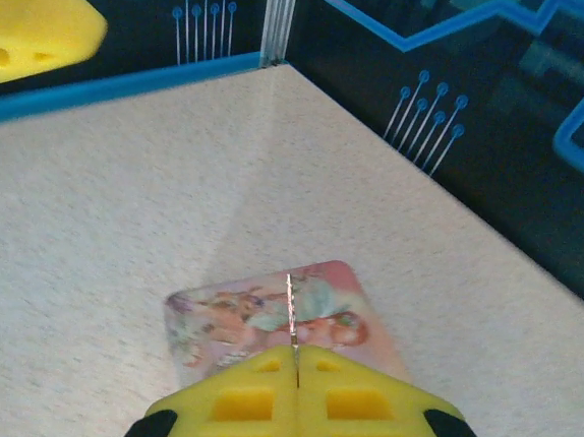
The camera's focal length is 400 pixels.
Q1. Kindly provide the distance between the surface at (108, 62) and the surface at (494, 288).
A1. 696 mm

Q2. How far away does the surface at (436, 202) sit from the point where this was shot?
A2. 617 mm

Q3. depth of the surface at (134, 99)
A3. 643 mm

